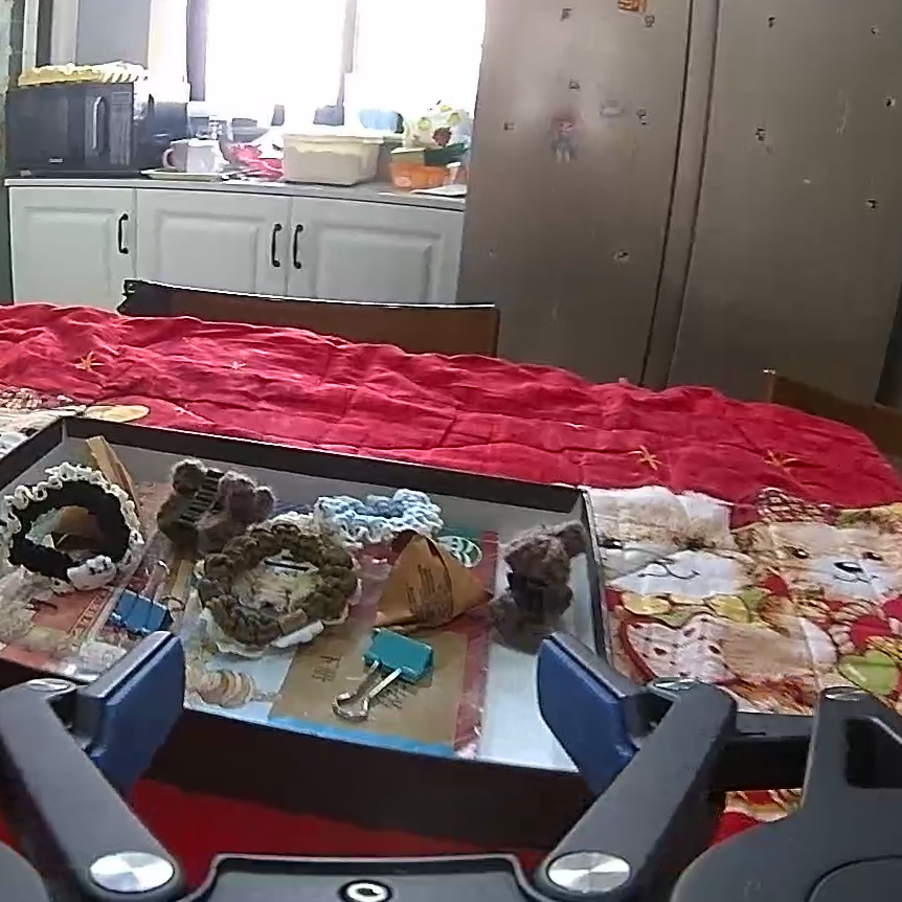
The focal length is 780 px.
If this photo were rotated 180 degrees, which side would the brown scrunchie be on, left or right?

right

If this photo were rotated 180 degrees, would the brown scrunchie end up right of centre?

yes

